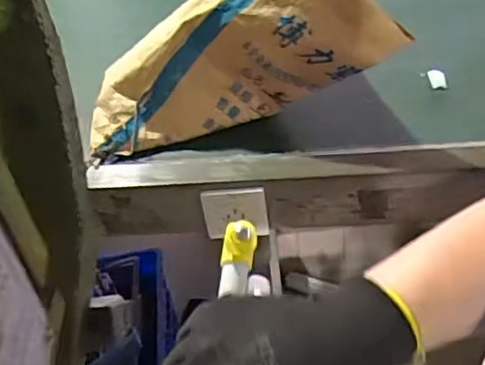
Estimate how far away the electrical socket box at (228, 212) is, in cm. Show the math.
Endpoints: (202, 213), (268, 213)
Actual size ≈ 9.2 cm
Apparent size = 268 - 202 = 66 px
Focal length ≈ 600 px
Depth = focal length · actual size / apparent size = 600 · 9.2 / 66 = 83.6 cm
